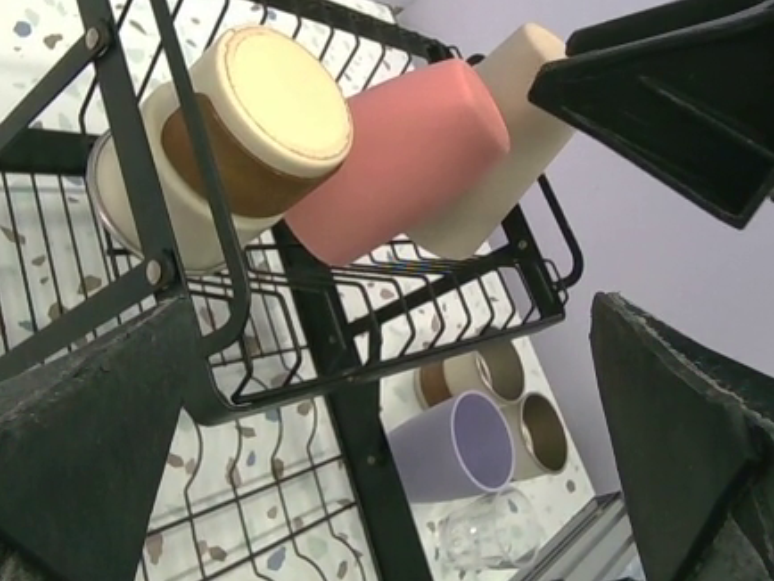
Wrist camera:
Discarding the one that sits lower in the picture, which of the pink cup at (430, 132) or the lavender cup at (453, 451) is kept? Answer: the pink cup
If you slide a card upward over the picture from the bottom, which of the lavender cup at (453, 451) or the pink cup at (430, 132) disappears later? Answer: the pink cup
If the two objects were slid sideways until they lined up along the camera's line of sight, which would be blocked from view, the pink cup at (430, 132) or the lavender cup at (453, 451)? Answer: the lavender cup
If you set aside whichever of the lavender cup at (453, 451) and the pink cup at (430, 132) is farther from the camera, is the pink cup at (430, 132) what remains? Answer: yes
